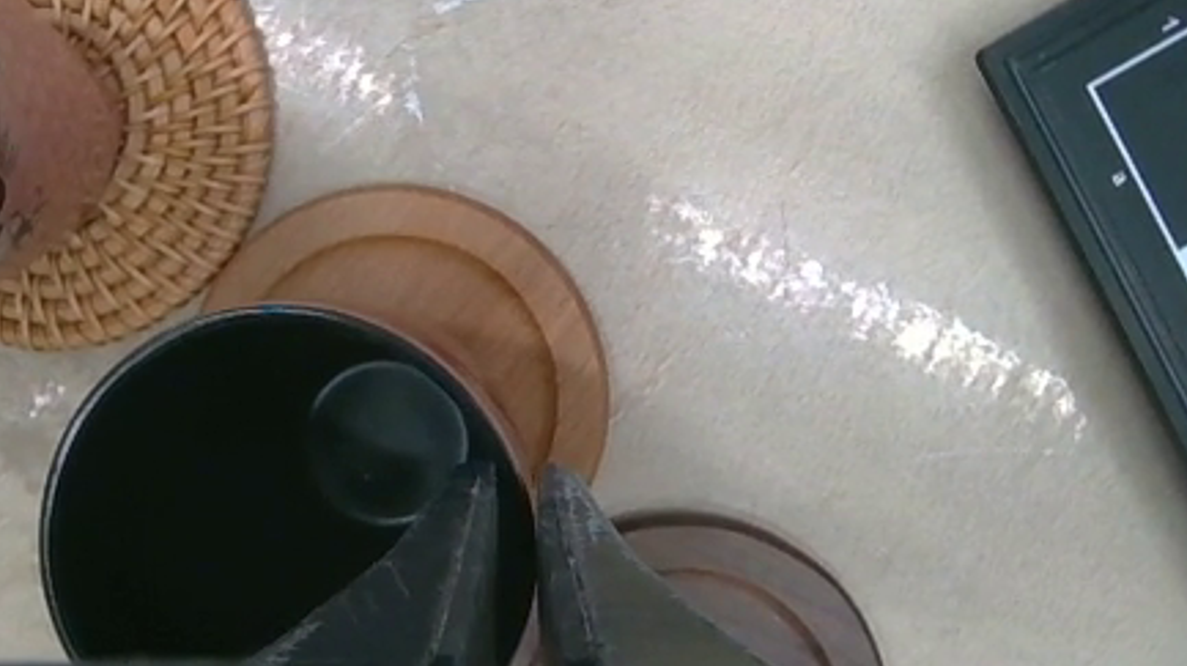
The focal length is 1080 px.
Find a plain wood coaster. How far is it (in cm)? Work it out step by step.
Position in the image: (429, 261)
Edge pixels: (278, 219), (607, 394)
Size in pixels = sqrt((607 - 278)^2 + (394 - 219)^2) = 373 px
Physical size ≈ 7.7 cm
Depth = focal length * physical size / size in pixels = 1080 * 7.7 / 373 = 22.3 cm
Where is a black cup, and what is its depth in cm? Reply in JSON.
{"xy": [259, 453], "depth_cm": 19.9}
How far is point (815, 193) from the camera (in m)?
0.223
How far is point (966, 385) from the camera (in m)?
0.227
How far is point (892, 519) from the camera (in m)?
0.231
